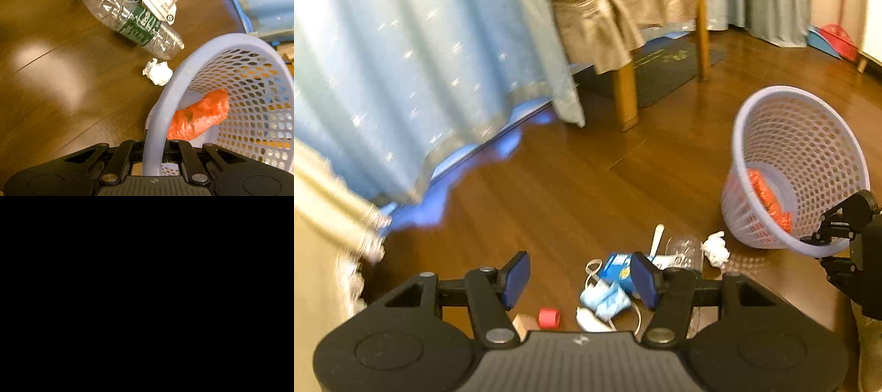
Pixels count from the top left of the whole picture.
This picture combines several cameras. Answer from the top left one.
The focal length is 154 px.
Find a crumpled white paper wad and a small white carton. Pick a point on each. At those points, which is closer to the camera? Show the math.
Crumpled white paper wad: at (158, 74), depth ≈ 26.7 cm
Small white carton: at (160, 6), depth ≈ 22.6 cm
Depths: 22.6 < 26.7
Answer: small white carton
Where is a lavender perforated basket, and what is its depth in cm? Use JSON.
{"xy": [257, 98], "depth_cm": 18.8}
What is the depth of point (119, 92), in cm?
24.3
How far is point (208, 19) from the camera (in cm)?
42.5
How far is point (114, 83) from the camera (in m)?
0.24
